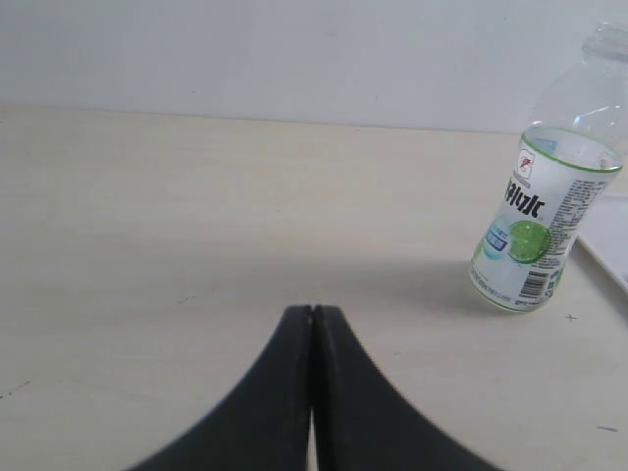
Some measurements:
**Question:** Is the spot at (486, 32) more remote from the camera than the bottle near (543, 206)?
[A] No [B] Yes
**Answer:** B

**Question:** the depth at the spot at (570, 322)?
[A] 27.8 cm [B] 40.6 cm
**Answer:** B

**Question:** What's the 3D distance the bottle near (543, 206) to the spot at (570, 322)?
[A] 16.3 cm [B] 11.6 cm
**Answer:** B

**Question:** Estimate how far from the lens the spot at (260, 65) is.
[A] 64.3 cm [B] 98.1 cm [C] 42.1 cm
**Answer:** A

